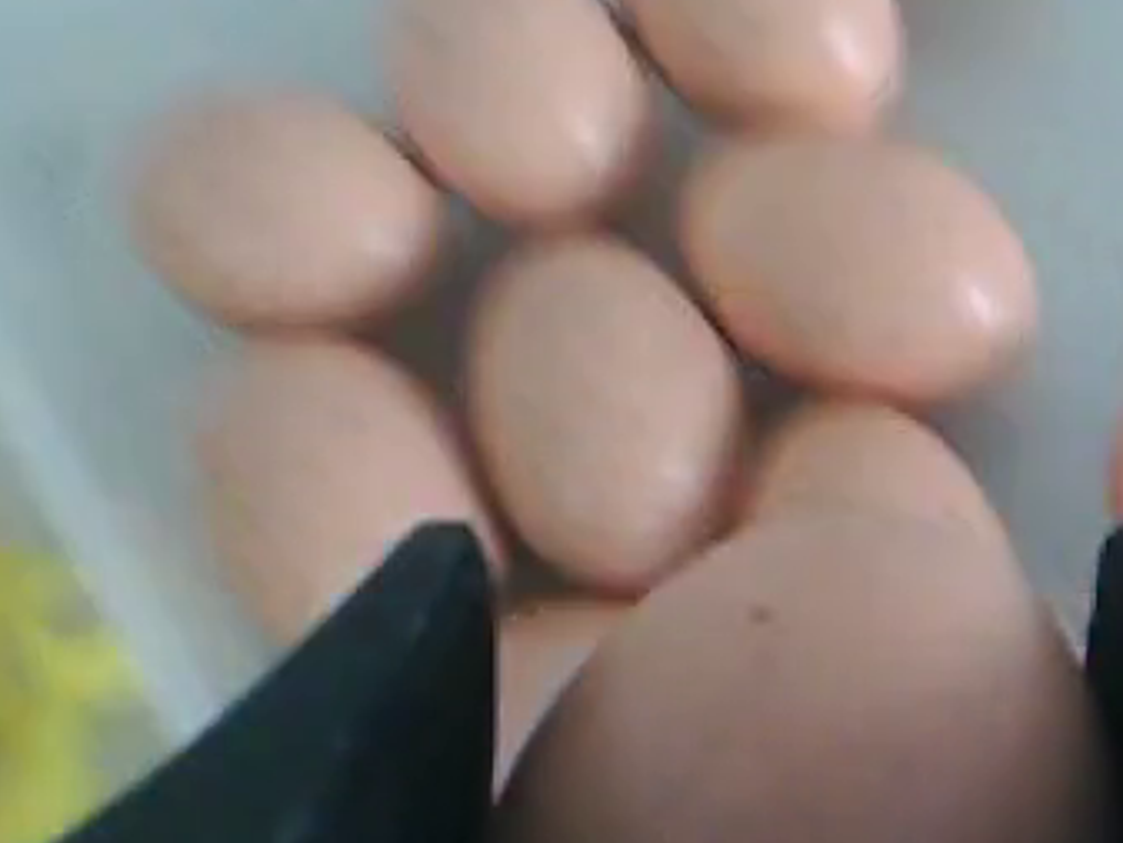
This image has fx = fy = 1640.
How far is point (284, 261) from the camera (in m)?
0.27
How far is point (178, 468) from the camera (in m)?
0.31
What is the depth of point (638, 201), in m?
0.28
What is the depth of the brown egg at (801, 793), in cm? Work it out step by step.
Physical span ≈ 3.9 cm
Endpoints: (504, 793), (1111, 793)
Span in the image = 1111 - 504 = 607 px
Distance from the camera = focal length * physical span / span in the image = 1640 * 3.9 / 607 = 10.5 cm
